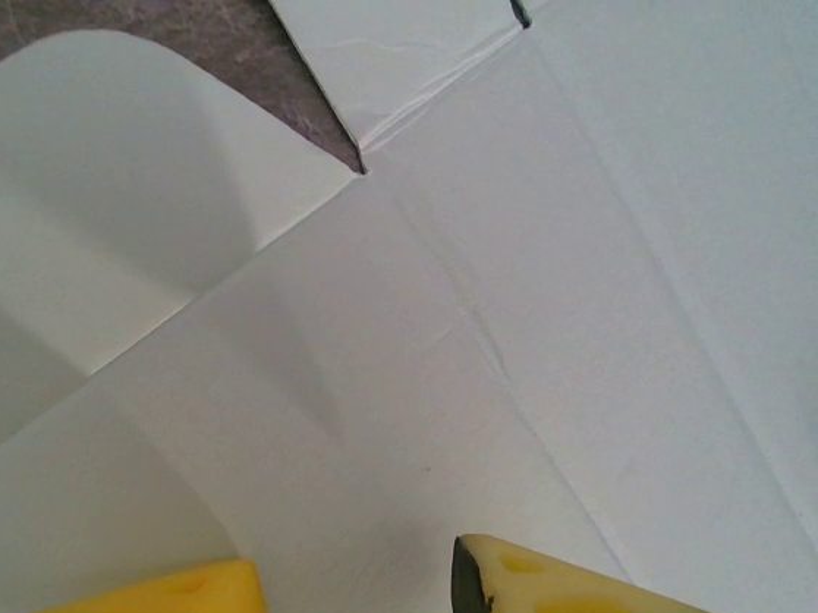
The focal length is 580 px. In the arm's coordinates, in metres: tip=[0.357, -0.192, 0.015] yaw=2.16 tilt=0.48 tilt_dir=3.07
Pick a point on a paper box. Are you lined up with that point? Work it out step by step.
Paper box: at (466, 294)
Spot straight below the gripper: (340, 555)
Error right in the image ≈ 0.022 m
Error up in the image ≈ 0.044 m
Image right, in the arm's axes = (cos(yaw), sin(yaw)) = (cos(2.16), sin(2.16)) = (-0.556, 0.831)
Image up, in the arm's axes = (-sin(yaw), cos(yaw)) = (-0.831, -0.556)
Move = error right · image right + error up · image up = 0.022 · (-0.556, 0.831) + 0.044 · (-0.831, -0.556) = (-0.049, -0.006) m
New position = tip + move = (0.357, -0.192) + (-0.049, -0.006) = (0.308, -0.198) m
Distance to move = √((-0.049)² + (-0.006)²) = 0.049 m
Lined up (within 0.02 m)? 0.049 ≥ 0.02, so no
